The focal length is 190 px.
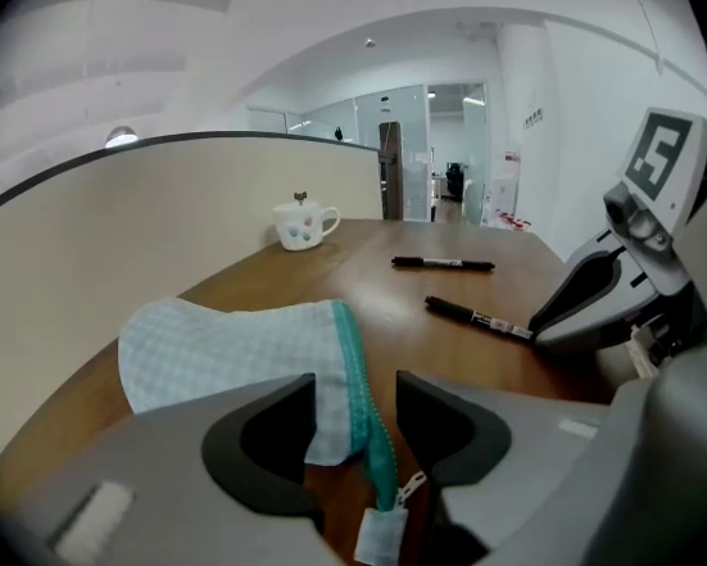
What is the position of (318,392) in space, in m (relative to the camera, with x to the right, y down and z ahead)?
(-0.021, 0.065, 0.105)

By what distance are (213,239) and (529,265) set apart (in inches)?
21.89

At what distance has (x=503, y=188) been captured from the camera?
1.809 meters

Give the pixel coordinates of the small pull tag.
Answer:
(380, 538)

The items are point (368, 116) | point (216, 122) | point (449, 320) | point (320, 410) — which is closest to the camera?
point (320, 410)

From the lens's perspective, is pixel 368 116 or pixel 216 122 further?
pixel 368 116

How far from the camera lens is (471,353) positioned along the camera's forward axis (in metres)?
0.139

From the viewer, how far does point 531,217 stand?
1.394 m

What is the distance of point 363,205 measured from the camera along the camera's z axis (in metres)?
0.848

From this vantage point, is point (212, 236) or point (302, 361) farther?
point (212, 236)

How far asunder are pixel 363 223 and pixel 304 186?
0.656ft

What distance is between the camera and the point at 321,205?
589 mm

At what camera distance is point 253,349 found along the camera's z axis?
0.130 metres

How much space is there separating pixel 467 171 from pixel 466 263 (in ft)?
12.365

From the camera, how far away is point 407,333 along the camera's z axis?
0.556 ft

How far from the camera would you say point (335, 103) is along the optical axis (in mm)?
2853

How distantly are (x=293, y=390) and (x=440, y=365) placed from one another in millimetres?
112

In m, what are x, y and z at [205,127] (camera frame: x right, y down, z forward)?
(-2.311, -2.394, 2.086)
